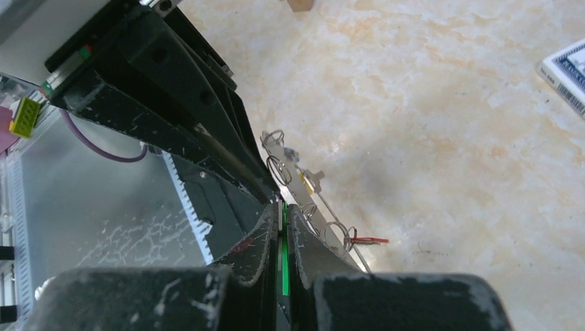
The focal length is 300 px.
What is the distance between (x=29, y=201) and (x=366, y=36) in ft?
2.334

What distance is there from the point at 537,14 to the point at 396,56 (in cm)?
14.2

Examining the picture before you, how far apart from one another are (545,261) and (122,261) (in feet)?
1.685

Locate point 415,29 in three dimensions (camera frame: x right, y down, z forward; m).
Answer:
(0.150, -0.168, 0.361)

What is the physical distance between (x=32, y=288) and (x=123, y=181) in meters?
0.254

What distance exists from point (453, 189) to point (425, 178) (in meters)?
0.027

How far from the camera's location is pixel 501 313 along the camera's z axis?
31mm

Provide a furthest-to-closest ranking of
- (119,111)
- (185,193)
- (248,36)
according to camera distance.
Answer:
(248,36) → (185,193) → (119,111)

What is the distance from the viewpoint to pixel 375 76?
36.6 centimetres

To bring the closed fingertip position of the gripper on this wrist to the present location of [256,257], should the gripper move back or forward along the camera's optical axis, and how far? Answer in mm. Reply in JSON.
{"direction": "back", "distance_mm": 68}

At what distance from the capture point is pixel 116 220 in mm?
478

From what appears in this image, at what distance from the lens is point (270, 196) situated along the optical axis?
0.650 feet

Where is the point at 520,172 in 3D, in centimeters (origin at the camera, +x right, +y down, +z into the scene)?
(21.3, 0.5, 27.5)

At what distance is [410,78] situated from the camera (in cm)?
34.6

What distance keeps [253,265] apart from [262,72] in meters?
0.409

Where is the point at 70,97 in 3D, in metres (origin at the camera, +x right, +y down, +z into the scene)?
(-0.096, -0.030, 0.127)

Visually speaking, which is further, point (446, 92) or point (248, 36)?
point (248, 36)

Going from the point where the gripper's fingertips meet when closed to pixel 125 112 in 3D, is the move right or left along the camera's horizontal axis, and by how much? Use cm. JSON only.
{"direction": "left", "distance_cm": 7.5}

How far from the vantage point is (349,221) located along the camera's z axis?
32.9cm

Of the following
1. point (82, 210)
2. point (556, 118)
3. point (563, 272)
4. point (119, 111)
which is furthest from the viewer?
point (82, 210)

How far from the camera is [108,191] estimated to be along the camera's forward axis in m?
0.508

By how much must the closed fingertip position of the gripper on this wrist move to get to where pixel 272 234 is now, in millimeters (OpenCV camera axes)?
(-3, 2, -49)

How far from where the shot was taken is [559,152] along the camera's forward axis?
26.7 centimetres

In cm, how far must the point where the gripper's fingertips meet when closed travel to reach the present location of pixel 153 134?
7.8

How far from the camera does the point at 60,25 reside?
0.118 m

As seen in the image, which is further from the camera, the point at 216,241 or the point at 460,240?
the point at 216,241
